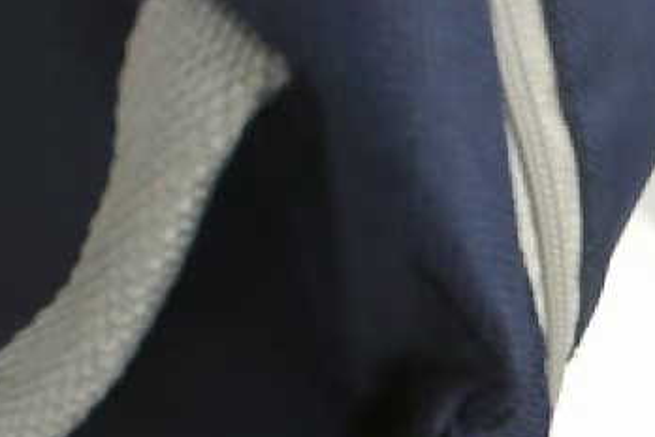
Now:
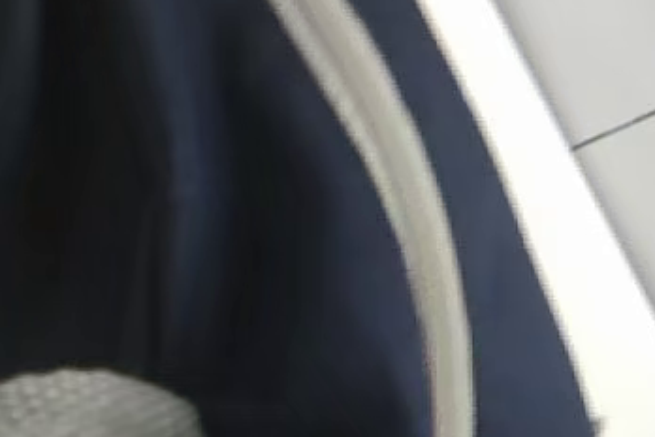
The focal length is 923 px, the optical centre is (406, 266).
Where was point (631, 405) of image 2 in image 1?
out of view
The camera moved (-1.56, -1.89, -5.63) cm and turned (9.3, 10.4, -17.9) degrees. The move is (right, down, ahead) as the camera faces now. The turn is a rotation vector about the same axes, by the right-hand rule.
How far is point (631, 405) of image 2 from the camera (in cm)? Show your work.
Same point in image 1: out of view, so can't triangulate
Estimated depth ≈ 70.9 cm
